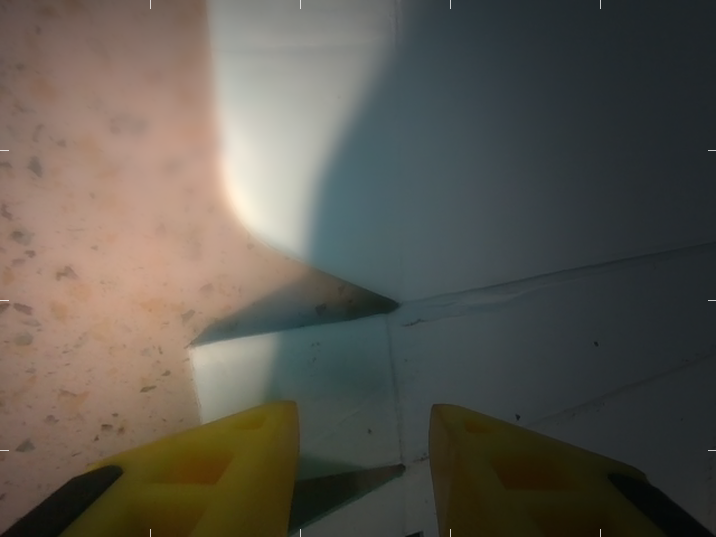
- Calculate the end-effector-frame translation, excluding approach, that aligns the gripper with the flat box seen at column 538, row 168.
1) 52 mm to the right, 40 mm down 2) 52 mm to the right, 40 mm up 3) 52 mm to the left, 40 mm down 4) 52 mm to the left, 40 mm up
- 2
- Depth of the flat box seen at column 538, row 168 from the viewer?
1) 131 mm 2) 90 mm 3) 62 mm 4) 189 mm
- 1
